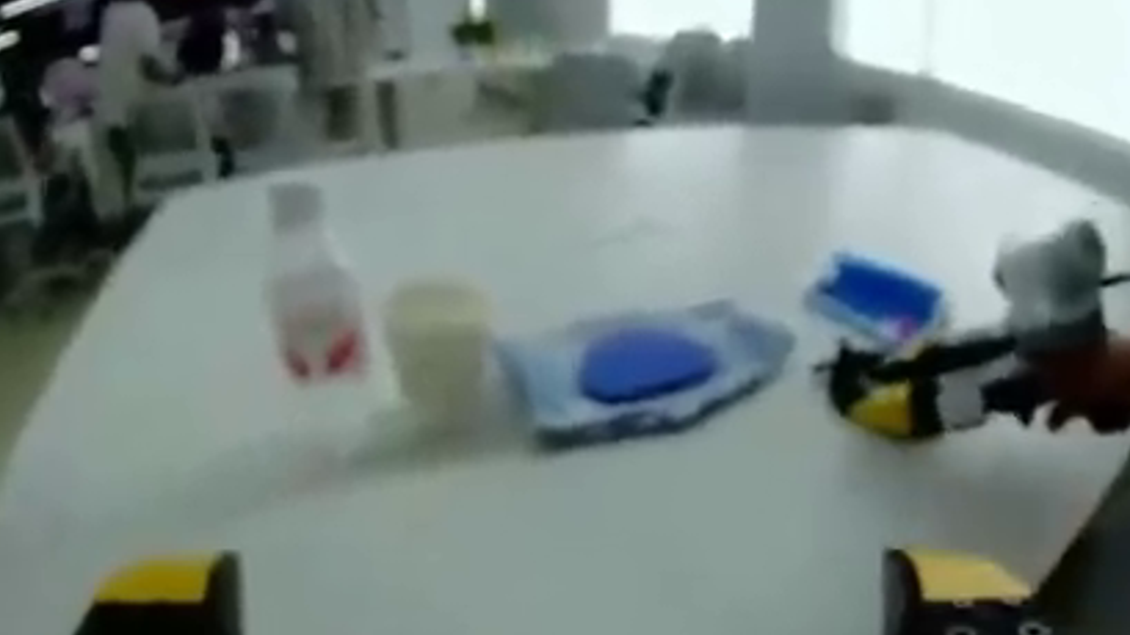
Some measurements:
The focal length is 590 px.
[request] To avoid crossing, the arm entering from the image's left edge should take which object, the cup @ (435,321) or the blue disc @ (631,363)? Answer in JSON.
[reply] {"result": "the cup"}
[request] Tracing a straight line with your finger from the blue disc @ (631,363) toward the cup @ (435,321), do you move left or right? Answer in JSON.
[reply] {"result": "left"}
